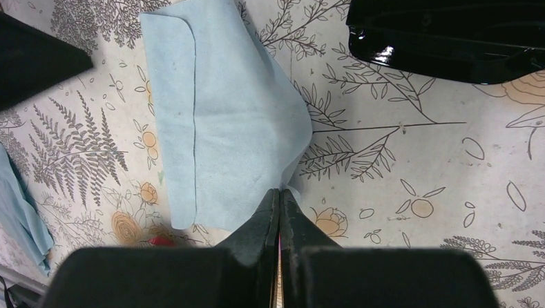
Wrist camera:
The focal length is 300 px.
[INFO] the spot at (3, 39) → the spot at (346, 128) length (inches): 7.3
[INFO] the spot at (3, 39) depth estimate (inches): 6.4
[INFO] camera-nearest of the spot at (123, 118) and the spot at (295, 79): spot at (295, 79)
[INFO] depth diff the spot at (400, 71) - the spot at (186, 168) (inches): -2.9
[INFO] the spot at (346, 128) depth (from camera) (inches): 5.5
